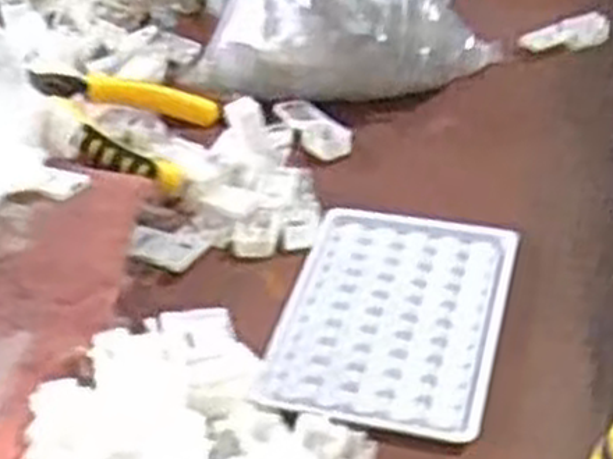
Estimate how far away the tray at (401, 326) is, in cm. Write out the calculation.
Endpoints: (287, 299), (499, 342)
Actual size ≈ 9.7 cm
Size in pixels = √((499 - 287)² + (342 - 299)²) = 216 px
Focal length ≈ 1120 px
Distance = focal length · actual size / size in pixels = 1120 · 9.7 / 216 = 50.3 cm
